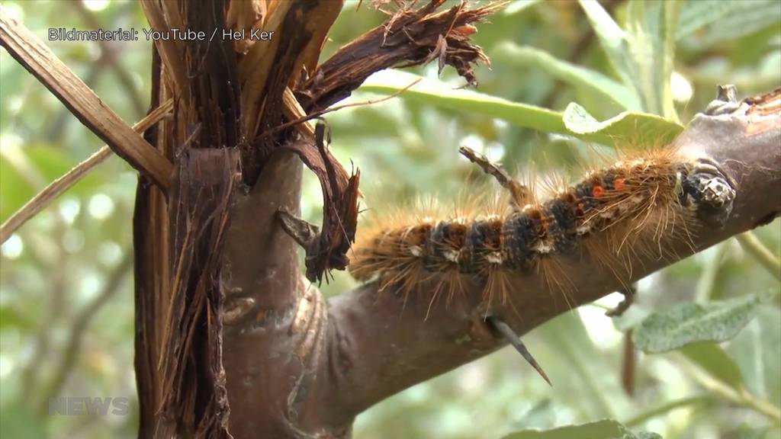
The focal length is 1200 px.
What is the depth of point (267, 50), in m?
0.081
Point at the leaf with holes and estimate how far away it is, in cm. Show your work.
Pixel: (695, 322)
Opposite edges: (633, 340), (772, 294)
Span in pixels = sqrt((772 - 633)^2 + (340 - 294)^2) = 146 px
Actual span ≈ 1.4 cm
Depth = focal length * actual span / span in pixels = 1200 * 1.4 / 146 = 11.5 cm
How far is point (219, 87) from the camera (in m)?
0.082
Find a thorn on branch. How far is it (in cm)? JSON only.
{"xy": [499, 176], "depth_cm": 10.9}
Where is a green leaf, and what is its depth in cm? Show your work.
Pixel: (527, 113)
Opposite edges: (365, 82), (673, 138)
Span in pixels = sqrt((673 - 365)^2 + (138 - 82)^2) = 313 px
Actual span ≈ 2.8 cm
Depth = focal length * actual span / span in pixels = 1200 * 2.8 / 313 = 10.7 cm
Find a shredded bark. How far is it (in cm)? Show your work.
Pixel: (332, 209)
Opposite edges: (322, 123), (326, 276)
Span in pixels = sqrt((326 - 322)^2 + (276 - 123)^2) = 153 px
Actual span ≈ 1.1 cm
Depth = focal length * actual span / span in pixels = 1200 * 1.1 / 153 = 8.6 cm
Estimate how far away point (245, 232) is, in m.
0.091
